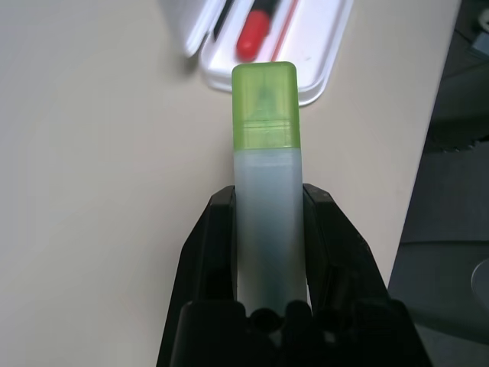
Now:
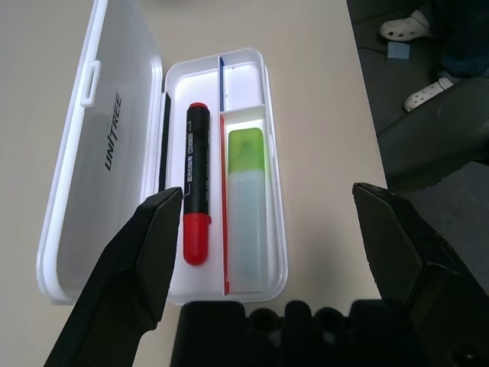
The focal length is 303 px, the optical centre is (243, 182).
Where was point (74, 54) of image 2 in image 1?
out of view
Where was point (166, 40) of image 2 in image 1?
out of view
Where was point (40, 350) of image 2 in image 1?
[77, 82]
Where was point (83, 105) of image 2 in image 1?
out of view
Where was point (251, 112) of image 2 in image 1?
out of view
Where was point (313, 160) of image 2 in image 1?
[374, 20]
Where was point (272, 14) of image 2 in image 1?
out of view
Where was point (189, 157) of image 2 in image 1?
out of view
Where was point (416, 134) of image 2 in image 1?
[468, 87]
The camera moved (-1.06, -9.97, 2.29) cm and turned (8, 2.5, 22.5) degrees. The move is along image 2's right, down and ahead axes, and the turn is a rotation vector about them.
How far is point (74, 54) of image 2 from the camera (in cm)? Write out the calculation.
Same point in image 1: out of view, so can't triangulate
Depth by eye ≈ 30.8 cm
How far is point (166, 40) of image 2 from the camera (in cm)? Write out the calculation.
Same point in image 1: out of view, so can't triangulate
Depth by eye ≈ 29.7 cm
